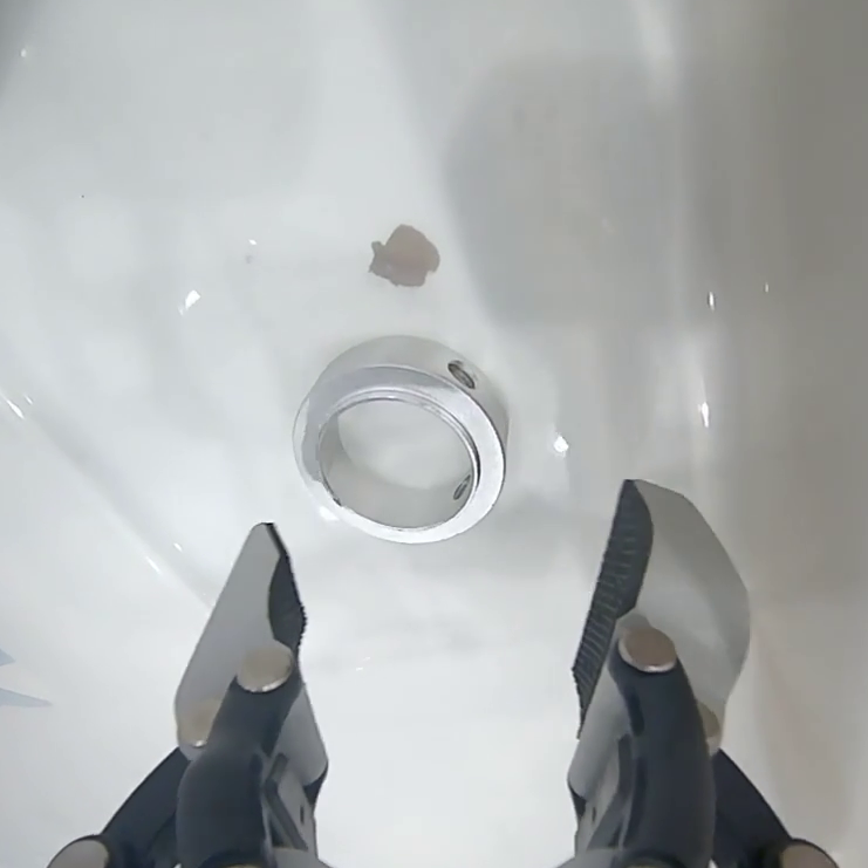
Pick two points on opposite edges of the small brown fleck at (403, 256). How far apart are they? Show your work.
Real size ≈ 1.3 cm
Opposite edges: (383, 278), (424, 236)
Apparent size = √((424 − 383)² + (278 − 236)²) = 59 px
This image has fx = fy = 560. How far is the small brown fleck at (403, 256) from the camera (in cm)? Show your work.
Distance = focal length × real size / apparent size = 560 × 1.3 / 59 = 12.3 cm
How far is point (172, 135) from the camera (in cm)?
10.8
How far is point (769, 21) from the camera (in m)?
0.09
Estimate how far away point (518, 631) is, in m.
0.19
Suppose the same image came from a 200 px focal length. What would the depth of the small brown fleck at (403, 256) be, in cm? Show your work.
Distance = focal length × real size / apparent size = 200 × 1.3 / 59 = 4.4 cm
